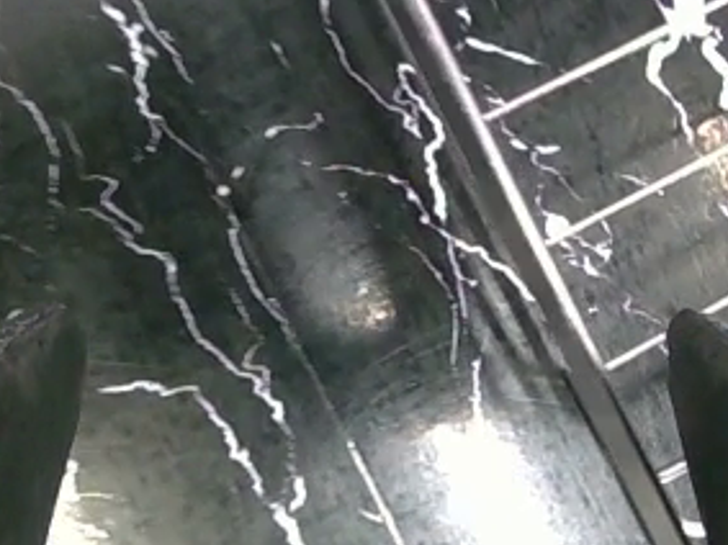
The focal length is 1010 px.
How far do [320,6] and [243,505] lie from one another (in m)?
0.118

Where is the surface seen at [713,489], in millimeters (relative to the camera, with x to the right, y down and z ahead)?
(46, 28, 132)

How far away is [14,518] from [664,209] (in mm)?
173

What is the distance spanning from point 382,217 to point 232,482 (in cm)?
7.1

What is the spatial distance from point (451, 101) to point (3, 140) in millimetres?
103

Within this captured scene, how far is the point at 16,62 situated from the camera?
8.86 inches

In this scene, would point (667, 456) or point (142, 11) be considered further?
point (667, 456)

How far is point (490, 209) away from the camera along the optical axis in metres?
0.239

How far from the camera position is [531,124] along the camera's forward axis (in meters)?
0.239

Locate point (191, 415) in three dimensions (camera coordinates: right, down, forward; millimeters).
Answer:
(-40, 33, 235)

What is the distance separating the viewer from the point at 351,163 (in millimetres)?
235

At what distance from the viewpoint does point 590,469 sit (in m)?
0.247

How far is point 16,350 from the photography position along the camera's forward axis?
0.124 meters

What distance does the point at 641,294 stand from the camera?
0.245 metres

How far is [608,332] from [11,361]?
15.9cm

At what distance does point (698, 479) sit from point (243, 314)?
122 millimetres

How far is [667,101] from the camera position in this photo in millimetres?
242

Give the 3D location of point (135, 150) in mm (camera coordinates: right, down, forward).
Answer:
(-52, -28, 229)

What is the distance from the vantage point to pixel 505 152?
23.9cm
